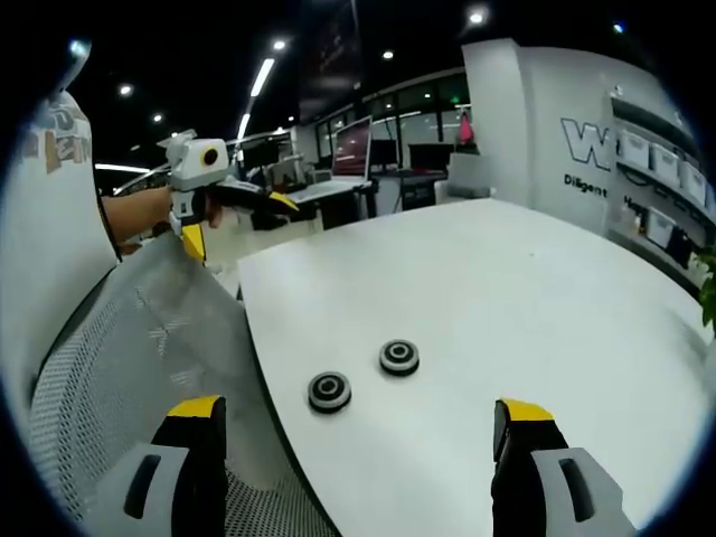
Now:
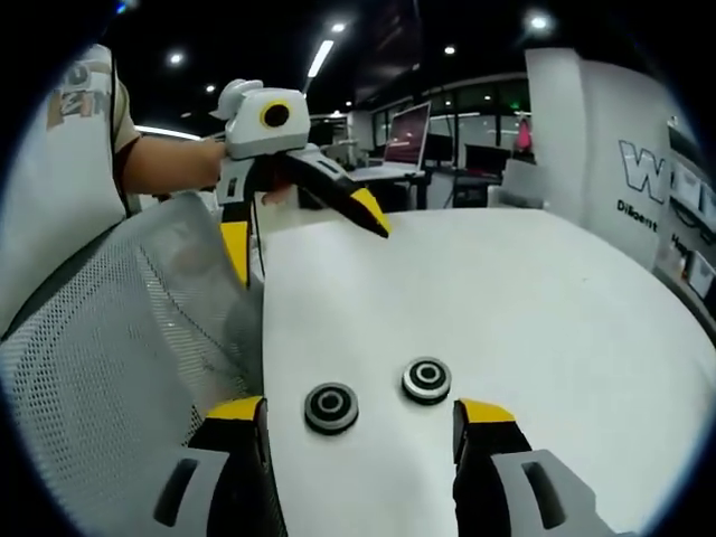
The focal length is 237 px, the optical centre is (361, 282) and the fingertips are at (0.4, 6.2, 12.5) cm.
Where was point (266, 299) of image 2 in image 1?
[249, 314]
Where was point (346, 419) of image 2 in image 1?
[343, 398]
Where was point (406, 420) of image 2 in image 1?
[388, 390]
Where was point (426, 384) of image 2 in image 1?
[399, 359]
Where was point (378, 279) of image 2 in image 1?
[342, 283]
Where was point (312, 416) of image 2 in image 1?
[315, 399]
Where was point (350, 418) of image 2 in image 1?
[346, 396]
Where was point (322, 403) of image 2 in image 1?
[322, 387]
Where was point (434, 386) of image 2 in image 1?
[405, 360]
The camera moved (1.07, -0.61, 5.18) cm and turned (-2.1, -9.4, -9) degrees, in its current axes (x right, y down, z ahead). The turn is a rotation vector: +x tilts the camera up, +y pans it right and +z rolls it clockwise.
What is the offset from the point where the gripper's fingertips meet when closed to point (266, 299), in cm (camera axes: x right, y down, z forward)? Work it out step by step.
In image 1: (249, 314)
Lens distortion: too large to triangulate
Depth by eye ≈ 31.3 cm
Right of the camera ≈ -13.3 cm
Down from the camera ≈ 2.4 cm
Offset = (right, down, depth) − fingertips = (-13.3, 2.4, 31.3) − (0.4, 6.2, 12.5) = (-13.7, -3.8, 18.8) cm
Is that point where the fingertips would close? no
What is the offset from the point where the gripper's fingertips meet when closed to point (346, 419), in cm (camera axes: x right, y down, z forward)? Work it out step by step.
In image 1: (343, 398)
Lens distortion: too large to triangulate
Depth by eye ≈ 15.6 cm
Right of the camera ≈ -1.1 cm
Down from the camera ≈ 10.3 cm
Offset = (right, down, depth) − fingertips = (-1.1, 10.3, 15.6) − (0.4, 6.2, 12.5) = (-1.5, 4.1, 3.1) cm
Is that point where the fingertips would close? no
